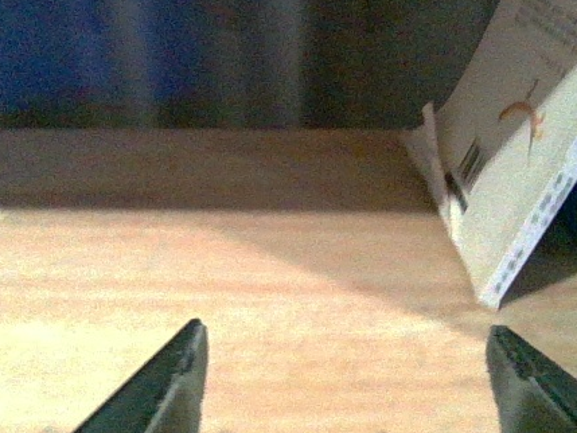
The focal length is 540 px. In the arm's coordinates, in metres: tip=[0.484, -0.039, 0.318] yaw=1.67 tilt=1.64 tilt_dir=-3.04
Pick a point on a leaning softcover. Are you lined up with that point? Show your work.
Leaning softcover: pixel (541, 101)
Going straight down, the gripper lands: below the picture
Offset right in the picture ≈ 0.091 m
Offset up in the picture ≈ 0.136 m
Picture right, in the arm's axes = (cos(yaw), sin(yaw)) = (cos(1.67), sin(1.67)) = (-0.099, 0.995)
Picture up, in the arm's axes = (-sin(yaw), cos(yaw)) = (-0.995, -0.099)
Move = offset right · picture right + offset up · picture up = 0.091 · (-0.099, 0.995) + 0.136 · (-0.995, -0.099) = (-0.144, 0.077) m
Target = tip + move = (0.484, -0.039) + (-0.144, 0.077) = (0.340, 0.038) m
Distance to move = √((-0.144)² + 0.077²) = 0.163 m
Lined up (within 0.02 m)? 0.163 ≥ 0.02, so no
